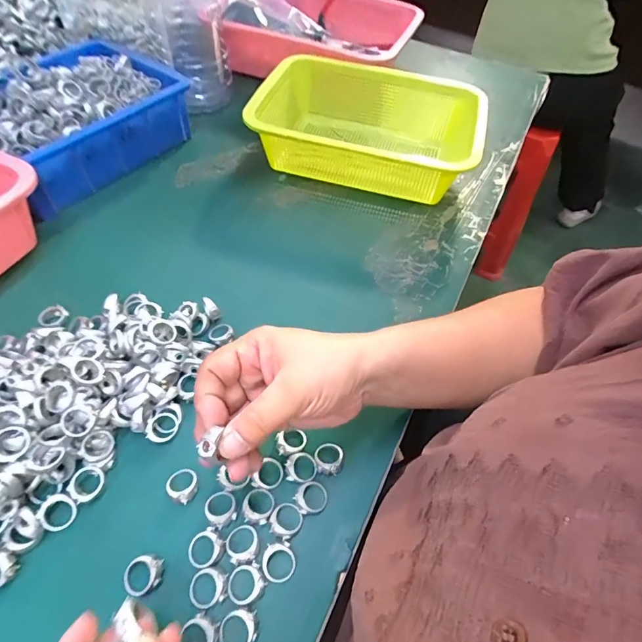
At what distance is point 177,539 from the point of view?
27.5 cm

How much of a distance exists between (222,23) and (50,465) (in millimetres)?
574

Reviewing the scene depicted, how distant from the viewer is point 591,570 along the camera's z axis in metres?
0.14

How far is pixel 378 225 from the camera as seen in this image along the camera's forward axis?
0.47 metres

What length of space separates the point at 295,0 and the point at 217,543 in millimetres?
782

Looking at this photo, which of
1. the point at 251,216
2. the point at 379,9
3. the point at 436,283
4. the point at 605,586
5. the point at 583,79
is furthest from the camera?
the point at 583,79

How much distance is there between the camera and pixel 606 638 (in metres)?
0.13

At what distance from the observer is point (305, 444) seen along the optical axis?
0.31m

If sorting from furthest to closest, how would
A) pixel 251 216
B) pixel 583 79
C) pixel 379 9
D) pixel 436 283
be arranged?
pixel 583 79 > pixel 379 9 > pixel 251 216 > pixel 436 283

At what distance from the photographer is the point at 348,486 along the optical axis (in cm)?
30.1

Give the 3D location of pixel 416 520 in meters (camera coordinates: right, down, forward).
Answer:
(0.055, 0.115, 0.235)

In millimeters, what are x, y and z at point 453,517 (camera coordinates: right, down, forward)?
(64, 95, 197)

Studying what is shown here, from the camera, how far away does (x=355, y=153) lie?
16.97 inches

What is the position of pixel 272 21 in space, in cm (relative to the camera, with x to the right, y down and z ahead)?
(-7.4, -45.6, 62.1)

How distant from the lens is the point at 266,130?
437 millimetres

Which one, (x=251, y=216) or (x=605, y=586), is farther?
(x=251, y=216)

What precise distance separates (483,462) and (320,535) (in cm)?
13.5

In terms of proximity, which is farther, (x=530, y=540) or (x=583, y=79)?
(x=583, y=79)

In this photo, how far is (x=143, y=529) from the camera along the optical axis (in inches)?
10.92

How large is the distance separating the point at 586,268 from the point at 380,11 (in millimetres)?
606

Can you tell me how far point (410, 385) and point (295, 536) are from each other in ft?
0.42

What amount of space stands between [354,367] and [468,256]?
0.27 m

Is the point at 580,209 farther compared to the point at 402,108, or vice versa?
the point at 580,209
